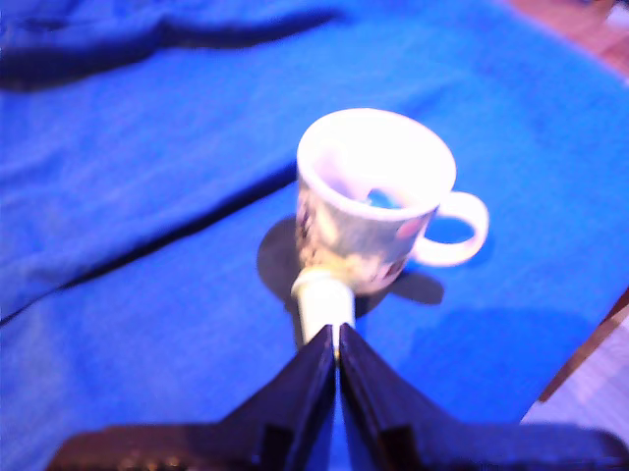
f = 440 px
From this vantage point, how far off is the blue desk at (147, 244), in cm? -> Approximately 26.4 cm.
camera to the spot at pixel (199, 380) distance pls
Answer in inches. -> Approximately 8.9 in.
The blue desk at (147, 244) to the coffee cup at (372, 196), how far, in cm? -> Approximately 14.0 cm.
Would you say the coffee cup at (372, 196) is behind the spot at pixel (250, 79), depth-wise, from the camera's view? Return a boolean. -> False
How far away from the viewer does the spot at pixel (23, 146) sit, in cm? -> Approximately 31.1 cm.
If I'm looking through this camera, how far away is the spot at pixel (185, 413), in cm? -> Approximately 21.6 cm.
